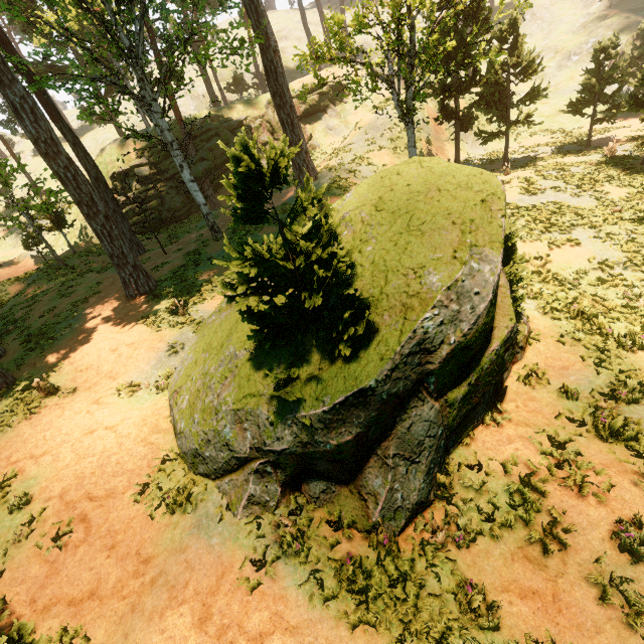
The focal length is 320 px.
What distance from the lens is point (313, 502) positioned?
6730 mm

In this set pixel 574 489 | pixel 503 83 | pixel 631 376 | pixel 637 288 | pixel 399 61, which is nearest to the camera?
pixel 574 489

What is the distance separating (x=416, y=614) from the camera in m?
5.12

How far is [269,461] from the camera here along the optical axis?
6.63 meters

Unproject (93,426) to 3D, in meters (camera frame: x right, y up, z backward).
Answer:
(-7.00, -3.19, -9.85)

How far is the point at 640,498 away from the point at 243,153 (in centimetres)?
879

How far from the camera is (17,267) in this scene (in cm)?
3041

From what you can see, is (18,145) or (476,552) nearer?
(476,552)

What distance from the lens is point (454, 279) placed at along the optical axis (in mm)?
5480

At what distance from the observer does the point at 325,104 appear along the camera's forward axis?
117ft

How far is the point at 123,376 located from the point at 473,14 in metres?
27.7

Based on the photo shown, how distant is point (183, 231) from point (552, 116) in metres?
35.1

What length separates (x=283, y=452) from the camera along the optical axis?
20.5 feet

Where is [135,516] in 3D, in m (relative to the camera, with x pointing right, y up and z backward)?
(-4.40, -4.58, -7.58)

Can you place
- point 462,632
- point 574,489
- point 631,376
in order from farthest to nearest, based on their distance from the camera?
point 631,376 > point 574,489 > point 462,632

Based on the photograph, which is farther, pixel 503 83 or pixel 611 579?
pixel 503 83

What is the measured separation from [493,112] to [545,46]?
88.2ft

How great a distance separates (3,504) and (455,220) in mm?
12883

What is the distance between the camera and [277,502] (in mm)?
6754

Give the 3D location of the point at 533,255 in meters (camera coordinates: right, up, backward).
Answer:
(7.62, 2.41, -11.59)

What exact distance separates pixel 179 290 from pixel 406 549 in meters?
14.6

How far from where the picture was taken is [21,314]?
59.3 ft

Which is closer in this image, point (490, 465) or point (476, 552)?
point (476, 552)
